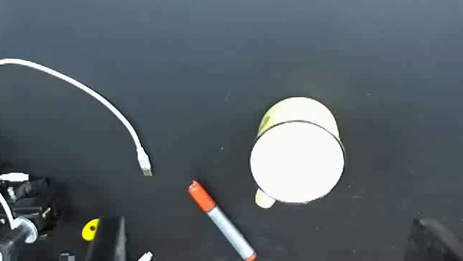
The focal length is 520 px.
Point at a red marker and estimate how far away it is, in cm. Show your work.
Position in the image: (229, 229)
Edges: (190, 184), (253, 260)
Apparent size = √((253 − 190)² + (260 − 184)²) = 99 px
True size ≈ 13.5 cm
Distance = focal length × true size / apparent size = 520 × 13.5 / 99 = 70.9 cm
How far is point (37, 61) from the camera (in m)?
0.643
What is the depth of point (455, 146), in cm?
58.1
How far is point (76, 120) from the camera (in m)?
0.670
